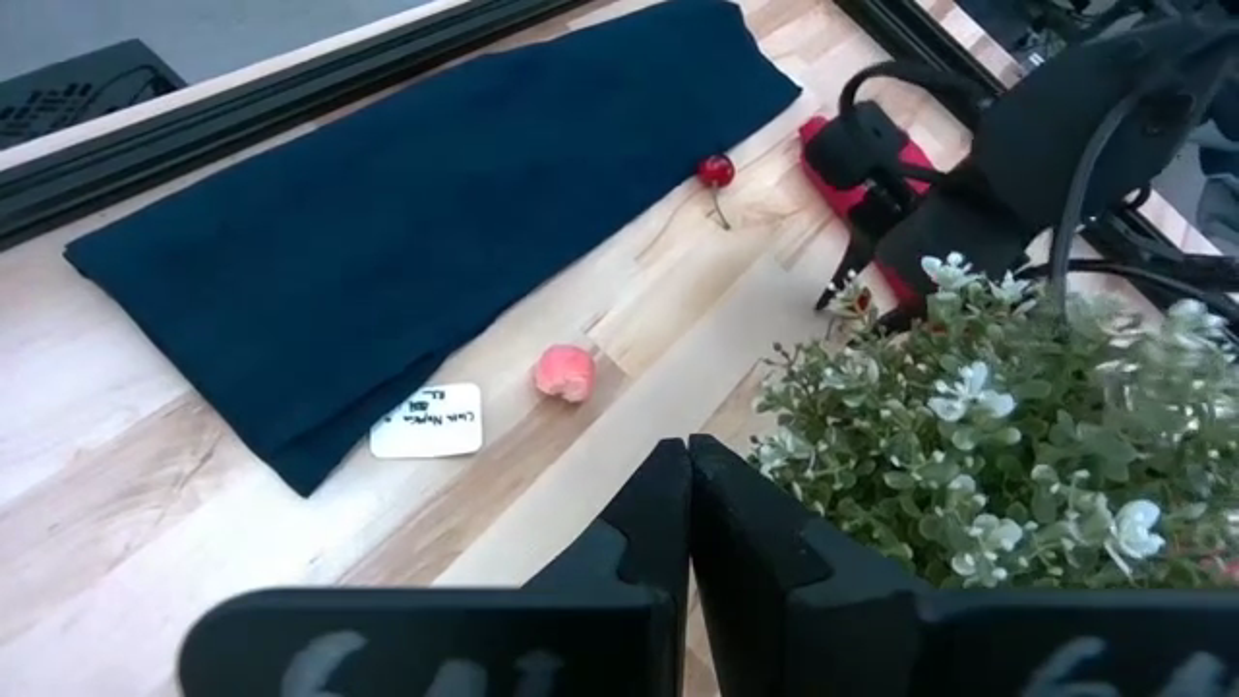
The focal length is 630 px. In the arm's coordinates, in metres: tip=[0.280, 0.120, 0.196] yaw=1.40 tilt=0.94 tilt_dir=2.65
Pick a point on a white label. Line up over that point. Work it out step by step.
White label: at (430, 419)
Going straight down, the gripper lands at: (470, 613)
Gap right in the picture ≈ -0.030 m
Gap up in the picture ≈ 0.083 m
Picture right, in the arm's axes = (cos(yaw), sin(yaw)) = (cos(1.40), sin(1.40)) = (0.170, 0.985)
Picture up, in the arm's axes = (-sin(yaw), cos(yaw)) = (-0.985, 0.170)
Move = gap right × picture right + gap up × picture up = -0.030 × (0.170, 0.985) + 0.083 × (-0.985, 0.170) = (-0.087, -0.015) m
Goal = tip + move = (0.280, 0.120) + (-0.087, -0.015) = (0.193, 0.105) m
Length of the move = √((-0.087)² + (-0.015)²) = 0.088 m
Lined up before the move (within 0.02 m)? 0.088 ≥ 0.02, so no
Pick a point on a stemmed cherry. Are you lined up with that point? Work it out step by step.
Stemmed cherry: at (717, 173)
Going straight down, the gripper lands at: (470, 613)
Gap right in the picture ≈ 0.128 m
Gap up in the picture ≈ 0.283 m
Picture right, in the arm's axes = (cos(yaw), sin(yaw)) = (cos(1.40), sin(1.40)) = (0.170, 0.985)
Picture up, in the arm's axes = (-sin(yaw), cos(yaw)) = (-0.985, 0.170)
Move = gap right × picture right + gap up × picture up = 0.128 × (0.170, 0.985) + 0.283 × (-0.985, 0.170) = (-0.257, 0.174) m
Goal = tip + move = (0.280, 0.120) + (-0.257, 0.174) = (0.023, 0.294) m
Length of the move = √((-0.257)² + 0.174²) = 0.310 m
Lined up (within 0.02 m)? 0.310 ≥ 0.02, so no
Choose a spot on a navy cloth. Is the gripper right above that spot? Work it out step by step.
Navy cloth: at (448, 215)
Going straight down, the gripper lands at: (470, 613)
Gap right in the picture ≈ -0.039 m
Gap up in the picture ≈ 0.198 m
Picture right, in the arm's axes = (cos(yaw), sin(yaw)) = (cos(1.40), sin(1.40)) = (0.170, 0.985)
Picture up, in the arm's axes = (-sin(yaw), cos(yaw)) = (-0.985, 0.170)
Move = gap right × picture right + gap up × picture up = -0.039 × (0.170, 0.985) + 0.198 × (-0.985, 0.170) = (-0.202, -0.005) m
Goal = tip + move = (0.280, 0.120) + (-0.202, -0.005) = (0.078, 0.115) m
Length of the move = √((-0.202)² + (-0.005)²) = 0.202 m
Lined up (within 0.02 m)? 0.202 ≥ 0.02, so no
